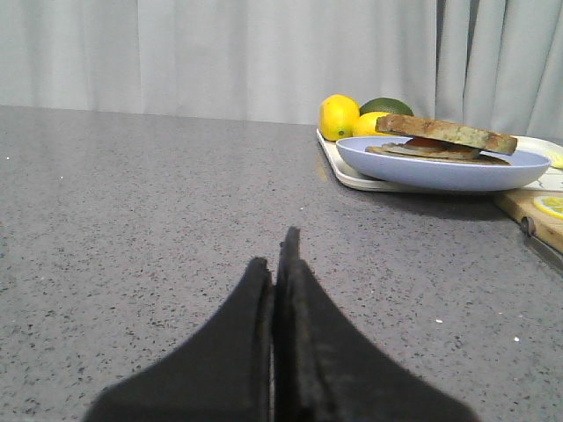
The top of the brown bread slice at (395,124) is 3.2 inches above the work surface.
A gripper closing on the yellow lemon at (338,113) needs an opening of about 2.2 inches.
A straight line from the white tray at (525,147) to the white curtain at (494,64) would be 6.4 inches long.
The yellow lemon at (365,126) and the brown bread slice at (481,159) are 7.0 inches apart.
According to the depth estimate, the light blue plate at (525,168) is 15.2 inches from the camera.
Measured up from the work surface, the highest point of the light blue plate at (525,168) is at 2.2 inches.
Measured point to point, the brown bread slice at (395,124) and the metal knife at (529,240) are 6.2 inches apart.
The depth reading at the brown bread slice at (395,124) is 17.0 inches.
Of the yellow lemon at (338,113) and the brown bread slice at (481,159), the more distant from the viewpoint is the yellow lemon.
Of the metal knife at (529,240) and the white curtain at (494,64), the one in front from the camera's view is the metal knife.
